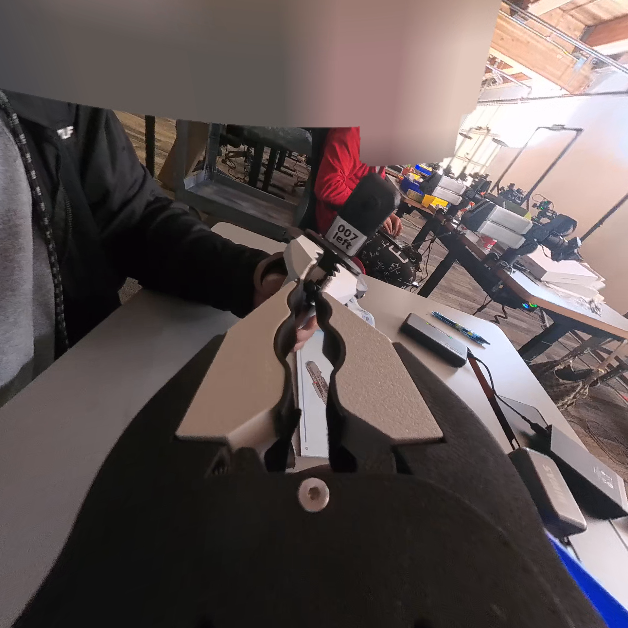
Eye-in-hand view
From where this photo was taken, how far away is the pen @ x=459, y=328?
604 mm
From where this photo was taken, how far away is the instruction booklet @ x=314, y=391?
342 mm
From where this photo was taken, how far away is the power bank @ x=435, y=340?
497 mm
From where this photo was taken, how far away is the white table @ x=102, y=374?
268 mm
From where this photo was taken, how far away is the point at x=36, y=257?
244 mm
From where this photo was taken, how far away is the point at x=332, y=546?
44 mm
